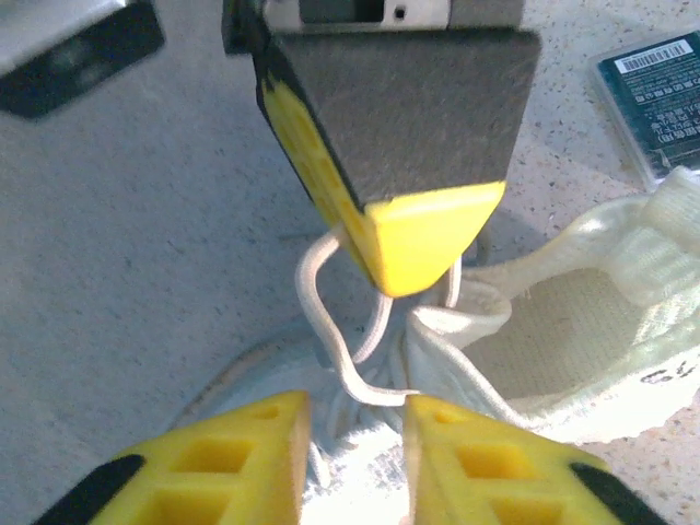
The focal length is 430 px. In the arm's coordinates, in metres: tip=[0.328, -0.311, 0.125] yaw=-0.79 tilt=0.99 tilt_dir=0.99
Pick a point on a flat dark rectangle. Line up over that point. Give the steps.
Flat dark rectangle: at (656, 104)
Spot straight below the gripper: (433, 451)
Error right in the picture: about 0.127 m
Error up in the picture: about 0.157 m
Picture right, in the arm's axes = (cos(yaw), sin(yaw)) = (cos(-0.79), sin(-0.79)) = (0.704, -0.710)
Picture up, in the arm's axes = (-sin(yaw), cos(yaw)) = (0.710, 0.704)
Move = error right * picture right + error up * picture up = 0.127 * (0.704, -0.710) + 0.157 * (0.710, 0.704) = (0.201, 0.020) m
New position = tip + move = (0.328, -0.311) + (0.201, 0.020) = (0.529, -0.291) m
Distance to move = sqrt(0.201^2 + 0.020^2) = 0.202 m
Lined up already (within 0.02 m)? 0.202 >= 0.02, so no
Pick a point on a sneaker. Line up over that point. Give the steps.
Sneaker: at (569, 340)
Spot straight below the gripper: (433, 451)
Error right in the picture: about 0.065 m
Error up in the picture: about 0.044 m
Picture right, in the arm's axes = (cos(yaw), sin(yaw)) = (cos(-0.79), sin(-0.79)) = (0.704, -0.710)
Picture up, in the arm's axes = (-sin(yaw), cos(yaw)) = (0.710, 0.704)
Move = error right * picture right + error up * picture up = 0.065 * (0.704, -0.710) + 0.044 * (0.710, 0.704) = (0.077, -0.015) m
New position = tip + move = (0.328, -0.311) + (0.077, -0.015) = (0.405, -0.326) m
Distance to move = sqrt(0.077^2 + (-0.015)^2) = 0.078 m
Lined up already (within 0.02 m)? 0.078 >= 0.02, so no
